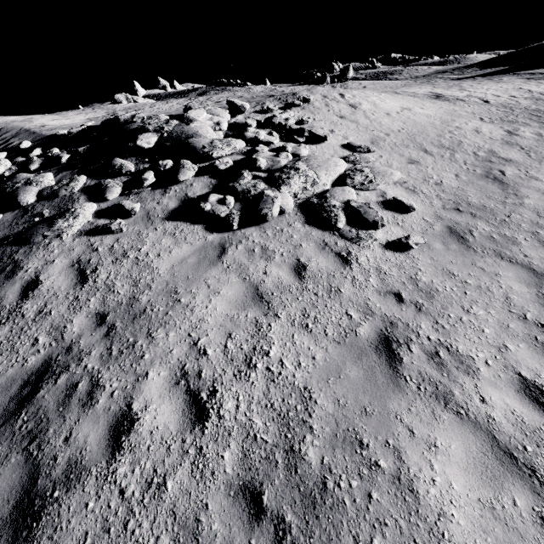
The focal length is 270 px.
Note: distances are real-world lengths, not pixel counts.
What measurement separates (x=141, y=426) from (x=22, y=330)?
11.2ft

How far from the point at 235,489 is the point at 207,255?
4453 millimetres

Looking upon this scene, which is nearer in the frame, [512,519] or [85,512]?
[512,519]

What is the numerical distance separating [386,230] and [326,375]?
4.31m

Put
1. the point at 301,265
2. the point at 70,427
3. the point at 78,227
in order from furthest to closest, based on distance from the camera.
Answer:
the point at 78,227, the point at 301,265, the point at 70,427

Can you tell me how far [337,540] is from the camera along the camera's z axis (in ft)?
9.30

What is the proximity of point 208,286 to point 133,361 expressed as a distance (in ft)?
6.29

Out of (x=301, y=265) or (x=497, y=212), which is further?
(x=497, y=212)

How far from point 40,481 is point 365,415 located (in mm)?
4270

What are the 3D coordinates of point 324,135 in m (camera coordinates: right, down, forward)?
(2.00, -5.22, 10.41)

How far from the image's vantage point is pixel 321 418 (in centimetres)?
378

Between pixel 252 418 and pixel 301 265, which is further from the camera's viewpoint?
pixel 301 265

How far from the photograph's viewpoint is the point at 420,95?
70.2 feet

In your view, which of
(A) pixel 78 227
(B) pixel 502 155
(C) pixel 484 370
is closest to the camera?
(C) pixel 484 370

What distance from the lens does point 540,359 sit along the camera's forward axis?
4246 millimetres

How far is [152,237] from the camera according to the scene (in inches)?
272

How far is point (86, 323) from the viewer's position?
207 inches

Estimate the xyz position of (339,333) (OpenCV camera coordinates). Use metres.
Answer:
(1.21, 1.10, 4.85)

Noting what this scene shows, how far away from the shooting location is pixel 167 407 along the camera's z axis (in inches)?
156

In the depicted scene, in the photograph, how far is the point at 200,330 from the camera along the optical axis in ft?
16.1

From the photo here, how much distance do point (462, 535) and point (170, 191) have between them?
29.7 feet

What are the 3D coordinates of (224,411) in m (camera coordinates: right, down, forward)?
(-0.68, 2.02, 3.92)

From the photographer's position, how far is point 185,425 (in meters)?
3.80
